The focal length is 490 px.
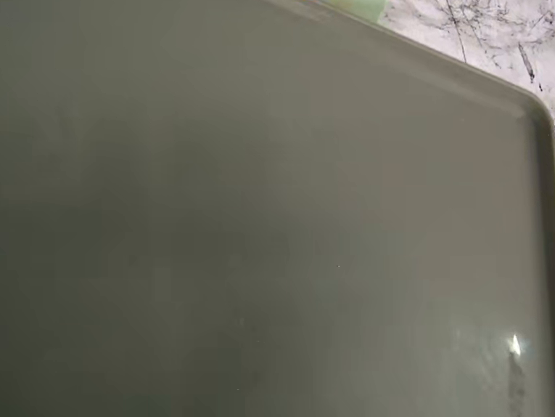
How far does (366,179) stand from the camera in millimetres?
154

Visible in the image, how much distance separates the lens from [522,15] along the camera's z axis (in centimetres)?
53.4

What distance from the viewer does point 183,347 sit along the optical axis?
129 millimetres

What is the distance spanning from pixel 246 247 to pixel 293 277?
0.052 feet

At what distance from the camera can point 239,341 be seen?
13.3 cm

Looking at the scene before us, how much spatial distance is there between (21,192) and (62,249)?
0.053 ft

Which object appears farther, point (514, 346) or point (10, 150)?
point (514, 346)

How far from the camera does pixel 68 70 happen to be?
0.434ft

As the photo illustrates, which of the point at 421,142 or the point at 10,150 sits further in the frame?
the point at 421,142

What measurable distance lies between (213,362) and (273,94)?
0.075 metres

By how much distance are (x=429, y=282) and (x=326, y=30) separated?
0.086 metres

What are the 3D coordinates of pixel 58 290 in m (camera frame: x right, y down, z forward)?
(-0.051, 0.018, 0.123)

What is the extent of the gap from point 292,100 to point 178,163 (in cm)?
4.1

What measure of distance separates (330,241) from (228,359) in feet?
0.139

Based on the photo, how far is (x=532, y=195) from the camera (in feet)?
0.580

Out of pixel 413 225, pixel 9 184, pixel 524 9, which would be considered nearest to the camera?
pixel 9 184

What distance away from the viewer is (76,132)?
130 mm

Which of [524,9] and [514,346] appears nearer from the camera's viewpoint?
[514,346]

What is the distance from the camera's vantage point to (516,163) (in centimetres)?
17.8

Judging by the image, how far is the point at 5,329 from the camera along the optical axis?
118 millimetres

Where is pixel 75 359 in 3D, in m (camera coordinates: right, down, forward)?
(-0.047, 0.033, 0.121)

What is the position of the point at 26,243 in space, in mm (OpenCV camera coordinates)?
(-59, 7, 122)

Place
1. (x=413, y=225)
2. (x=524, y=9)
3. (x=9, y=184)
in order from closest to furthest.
(x=9, y=184) < (x=413, y=225) < (x=524, y=9)
